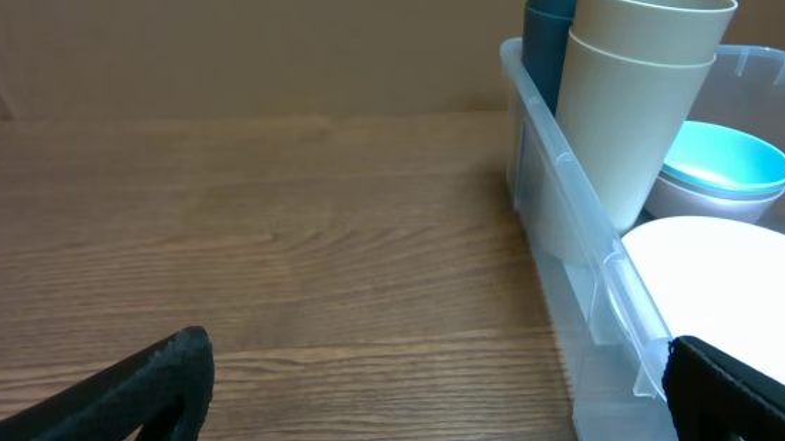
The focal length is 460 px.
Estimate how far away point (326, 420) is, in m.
0.26
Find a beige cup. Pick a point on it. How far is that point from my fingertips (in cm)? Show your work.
Where the fingertips would meet: at (437, 351), depth: about 9.5 cm
Beige cup: at (647, 17), depth: about 24.9 cm
Forward = object depth - fingertip depth = 24.9 - 9.5 = 15.4 cm
Right of the fingertips: about 11.2 cm
Down from the fingertips: about -12.6 cm
Straight-line distance = sqrt(forward^2 + right^2 + down^2) = sqrt(15.4^2 + 11.2^2 + (-12.6)^2) = 22.8 cm
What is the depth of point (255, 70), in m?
0.57
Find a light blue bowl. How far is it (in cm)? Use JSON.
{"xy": [720, 160], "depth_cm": 42.5}
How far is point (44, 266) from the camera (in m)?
0.35
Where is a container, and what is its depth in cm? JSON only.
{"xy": [771, 96], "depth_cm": 44.2}
